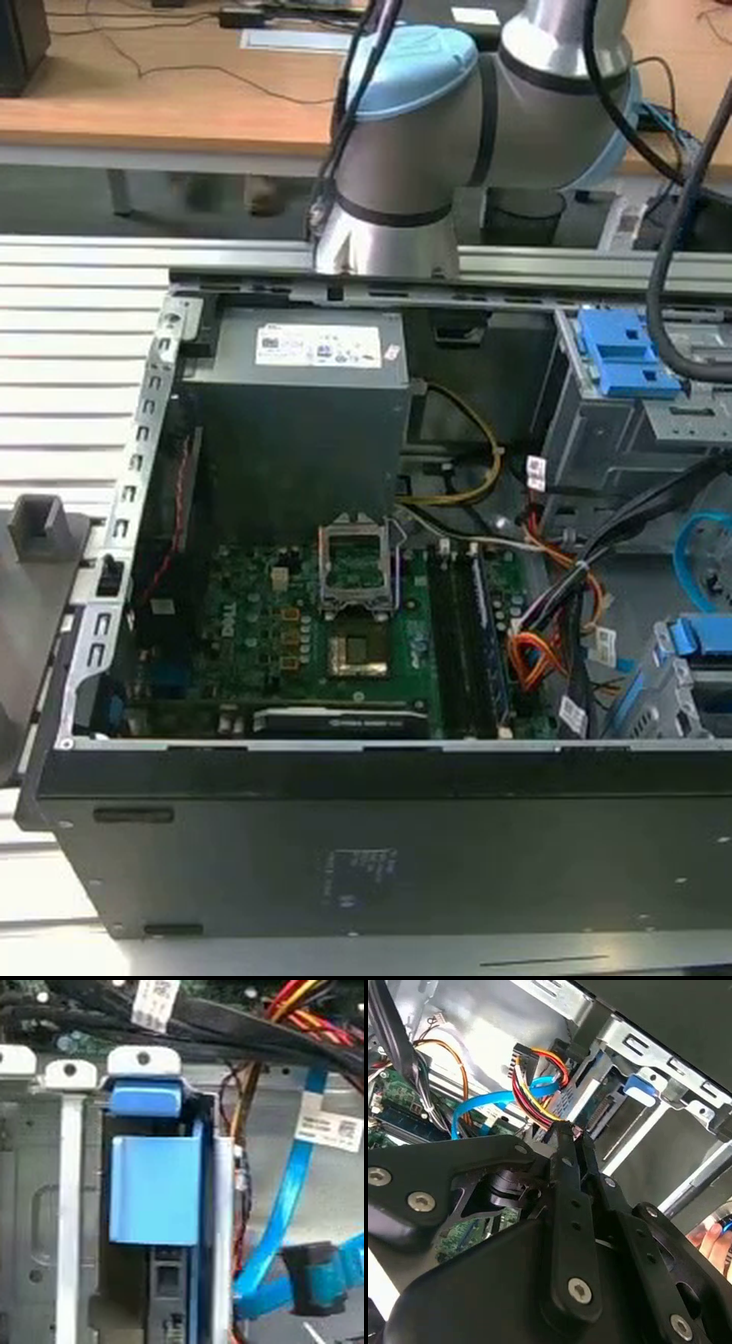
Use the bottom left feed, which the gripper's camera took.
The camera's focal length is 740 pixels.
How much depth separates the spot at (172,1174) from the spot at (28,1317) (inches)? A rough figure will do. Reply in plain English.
With the spot at (172,1174) set to zero depth, the spot at (28,1317) sits at 6 inches.
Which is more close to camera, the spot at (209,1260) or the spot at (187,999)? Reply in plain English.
Looking at the spot at (209,1260) and the spot at (187,999), the camera sits closer to the spot at (209,1260).
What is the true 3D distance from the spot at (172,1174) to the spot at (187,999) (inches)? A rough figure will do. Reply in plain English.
The distance separating the spot at (172,1174) and the spot at (187,999) is roughly 3 inches.
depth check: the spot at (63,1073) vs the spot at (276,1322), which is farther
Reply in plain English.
In terms of distance to the camera, between the spot at (63,1073) and the spot at (276,1322) the larger belongs to the spot at (276,1322).
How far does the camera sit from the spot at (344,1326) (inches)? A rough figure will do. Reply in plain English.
The spot at (344,1326) lies at roughly 13 inches from the camera.
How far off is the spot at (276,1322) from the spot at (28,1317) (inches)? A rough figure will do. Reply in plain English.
The spot at (276,1322) lies at a distance from the spot at (28,1317) of about 4 inches.
